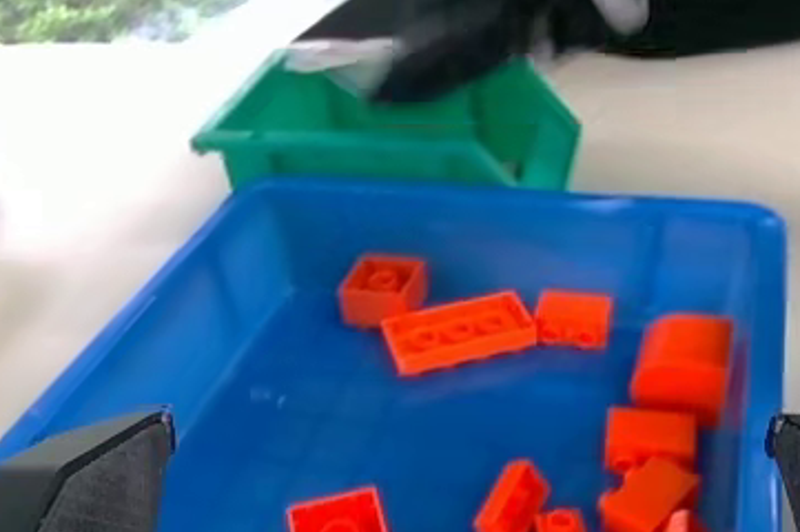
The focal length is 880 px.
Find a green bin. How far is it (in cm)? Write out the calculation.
Position in the image: (504, 129)
Edge pixels: (214, 119), (577, 122)
Apparent size = √((577 − 214)² + (122 − 119)²) = 363 px
Actual size ≈ 19.0 cm
Distance from the camera = focal length × actual size ÷ apparent size = 880 × 19.0 ÷ 363 = 46.1 cm
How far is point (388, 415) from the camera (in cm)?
34.9
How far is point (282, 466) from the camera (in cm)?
33.3
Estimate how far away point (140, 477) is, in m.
0.093
